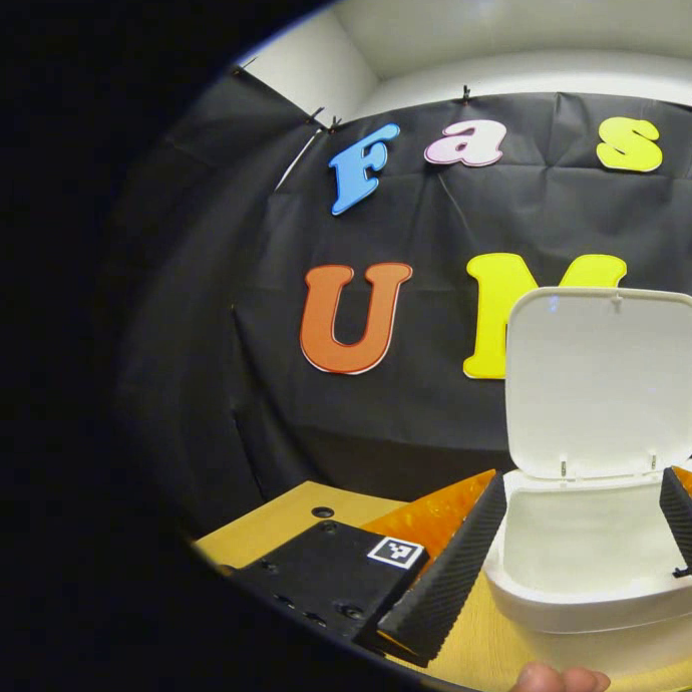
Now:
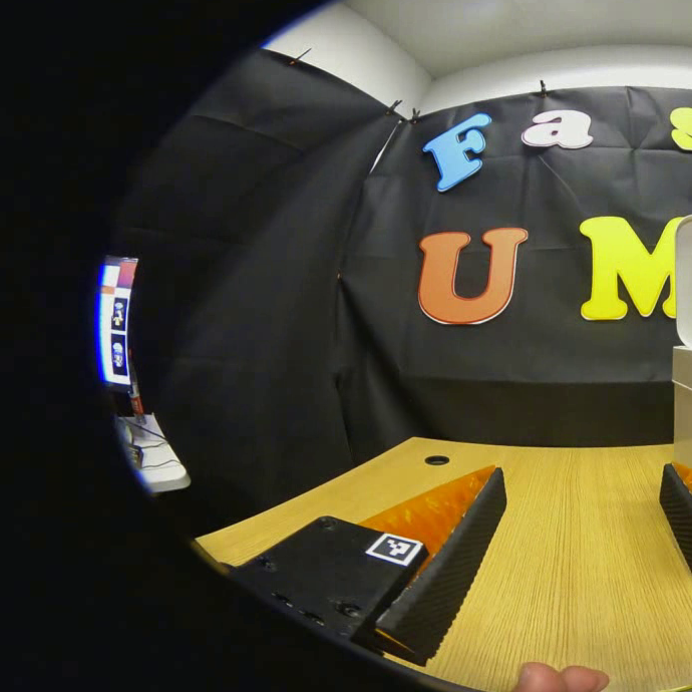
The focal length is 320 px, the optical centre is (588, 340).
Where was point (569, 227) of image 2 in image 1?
[456, 264]
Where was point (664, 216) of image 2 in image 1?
[568, 252]
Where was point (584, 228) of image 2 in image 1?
[472, 266]
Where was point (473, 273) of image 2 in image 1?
[353, 315]
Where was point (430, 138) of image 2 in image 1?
[338, 152]
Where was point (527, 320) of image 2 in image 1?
[406, 373]
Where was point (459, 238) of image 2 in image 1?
[343, 272]
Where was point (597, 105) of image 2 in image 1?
[518, 114]
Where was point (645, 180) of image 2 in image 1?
[554, 206]
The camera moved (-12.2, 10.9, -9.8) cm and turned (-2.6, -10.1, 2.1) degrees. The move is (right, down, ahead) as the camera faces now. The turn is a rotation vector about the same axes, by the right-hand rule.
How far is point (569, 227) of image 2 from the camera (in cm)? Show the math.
Same point in image 1: (456, 264)
Lens distortion: too large to triangulate
Depth by eye ≈ 71.2 cm
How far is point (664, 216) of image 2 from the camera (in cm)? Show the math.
Same point in image 1: (568, 252)
Lens distortion: too large to triangulate
Depth by eye ≈ 71.4 cm
